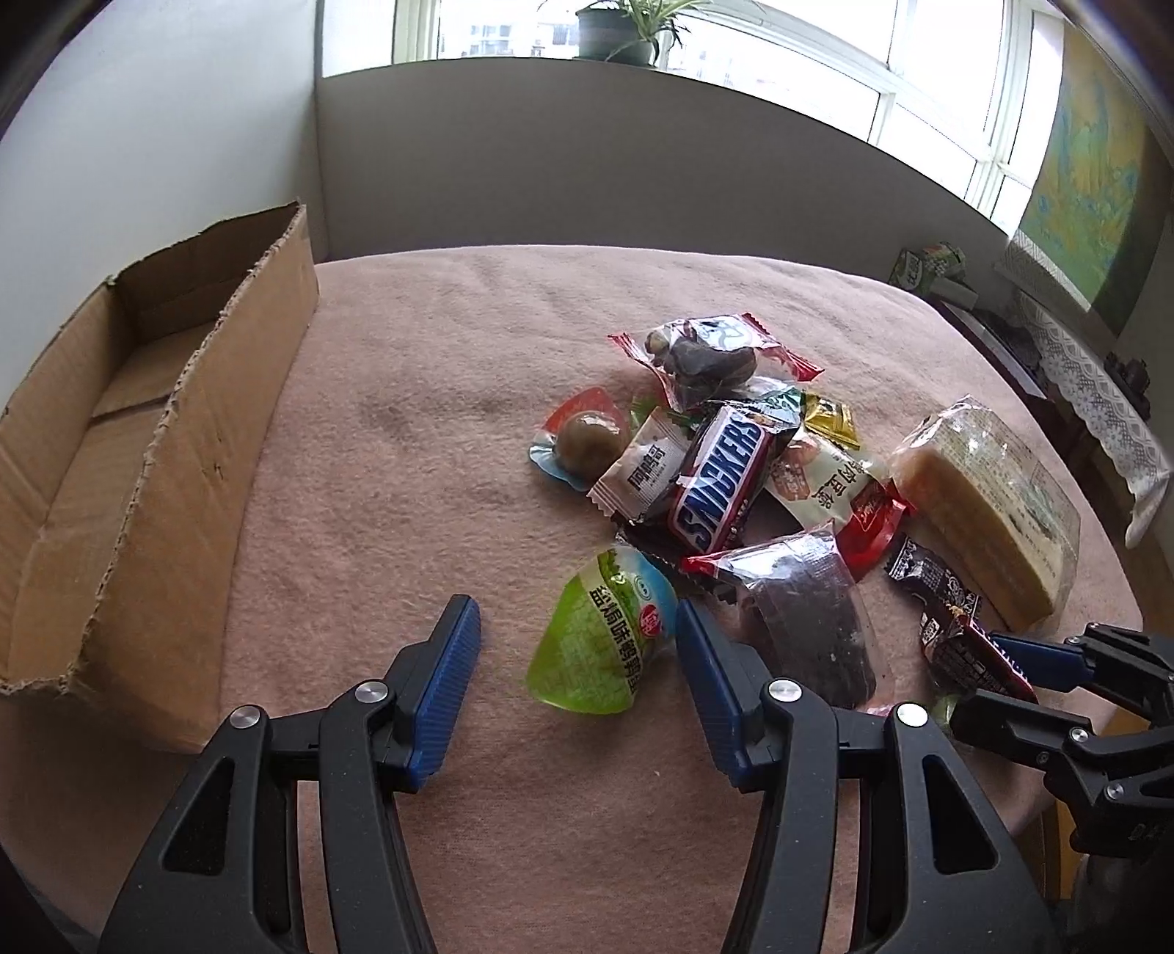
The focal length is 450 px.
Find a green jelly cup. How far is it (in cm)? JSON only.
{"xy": [599, 639], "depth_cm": 9.9}
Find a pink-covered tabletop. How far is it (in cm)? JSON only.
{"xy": [412, 412], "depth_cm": 17.3}
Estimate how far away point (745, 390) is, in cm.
18.3
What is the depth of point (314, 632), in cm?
11.3
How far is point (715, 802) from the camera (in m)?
0.094
